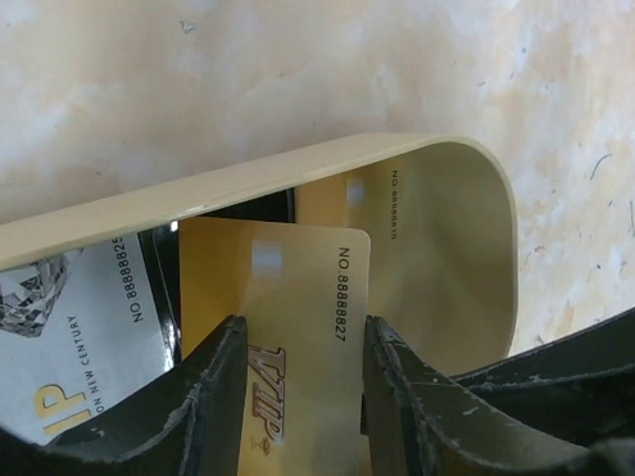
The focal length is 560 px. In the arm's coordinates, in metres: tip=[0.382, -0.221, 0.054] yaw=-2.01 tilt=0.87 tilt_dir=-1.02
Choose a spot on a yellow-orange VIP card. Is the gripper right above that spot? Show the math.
Yellow-orange VIP card: pixel (277, 272)
Where the gripper would land: (304, 331)
Gap right in the image ≈ -0.007 m
Gap up in the image ≈ 0.015 m
Image right, in the arm's axes = (cos(yaw), sin(yaw)) = (cos(-2.01), sin(-2.01)) = (-0.425, -0.905)
Image up, in the arm's axes = (-sin(yaw), cos(yaw)) = (0.905, -0.425)
Move = gap right · image right + gap up · image up = -0.007 · (-0.425, -0.905) + 0.015 · (0.905, -0.425) = (0.017, 0.000) m
Goal = tip + move = (0.382, -0.221) + (0.017, 0.000) = (0.399, -0.221) m
Distance to move = √(0.017² + 0.000²) = 0.017 m
Lined up (within 0.02 m)? 0.017 < 0.02, so yes
